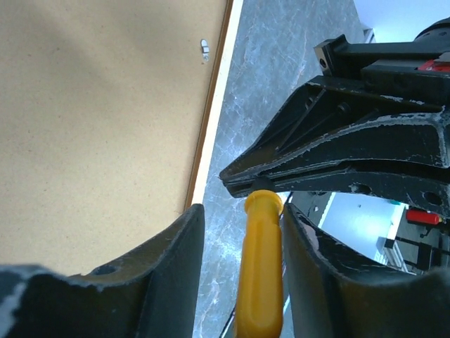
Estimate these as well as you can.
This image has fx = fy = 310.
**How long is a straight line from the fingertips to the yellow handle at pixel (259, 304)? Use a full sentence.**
The distance from the fingertips to the yellow handle at pixel (259, 304) is 0.054 meters.

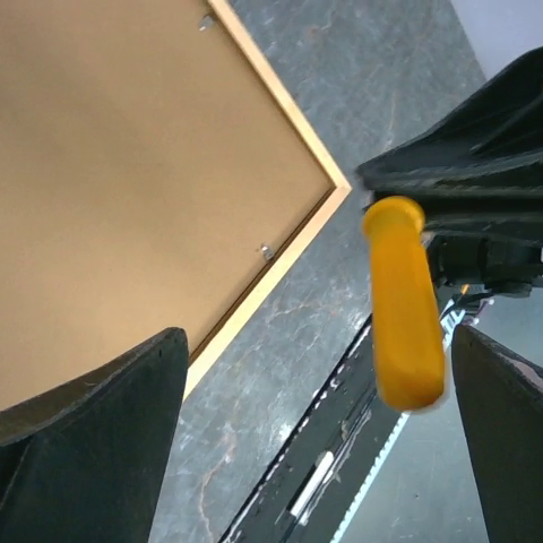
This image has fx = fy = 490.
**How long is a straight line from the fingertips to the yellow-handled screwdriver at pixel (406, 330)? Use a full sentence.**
The distance from the fingertips to the yellow-handled screwdriver at pixel (406, 330) is 0.043 meters.

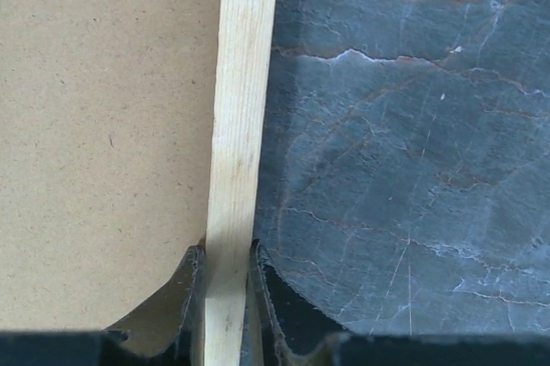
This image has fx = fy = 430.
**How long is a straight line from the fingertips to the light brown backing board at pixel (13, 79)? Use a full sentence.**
The distance from the fingertips to the light brown backing board at pixel (13, 79) is 0.091 meters.

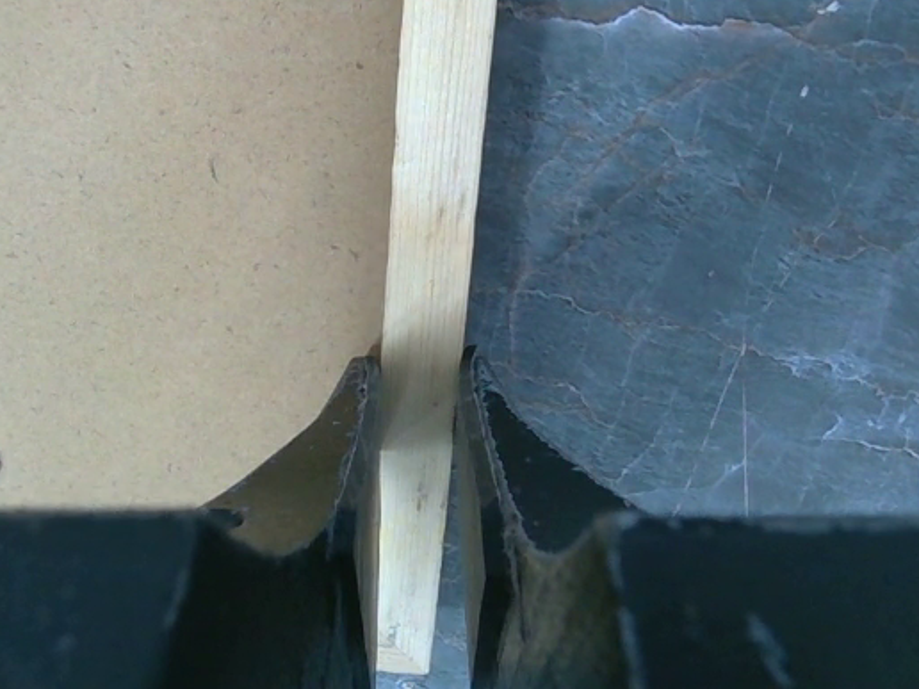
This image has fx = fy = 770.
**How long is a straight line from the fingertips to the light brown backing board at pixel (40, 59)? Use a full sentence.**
The distance from the fingertips to the light brown backing board at pixel (40, 59) is 0.091 meters.

